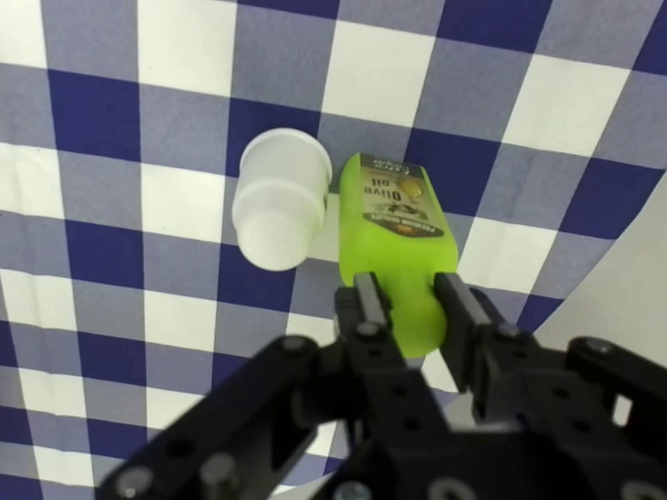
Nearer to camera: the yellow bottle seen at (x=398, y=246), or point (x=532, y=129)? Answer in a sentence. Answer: Comparing how far the yellow bottle seen at (x=398, y=246) and point (x=532, y=129) are from the camera, the nearer is the yellow bottle seen at (x=398, y=246).
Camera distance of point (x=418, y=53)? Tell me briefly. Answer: Looking through the camera, point (x=418, y=53) is about 22.4 centimetres away.
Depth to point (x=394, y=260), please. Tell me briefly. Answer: Point (x=394, y=260) sits 16.9 centimetres from the camera.
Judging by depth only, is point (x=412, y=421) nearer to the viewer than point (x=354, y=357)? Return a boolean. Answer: true
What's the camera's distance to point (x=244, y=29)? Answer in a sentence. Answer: Seen from the camera, point (x=244, y=29) lies at a depth of 22.1 centimetres.
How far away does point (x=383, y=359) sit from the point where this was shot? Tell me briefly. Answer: Point (x=383, y=359) has a depth from the camera of 11.7 centimetres.
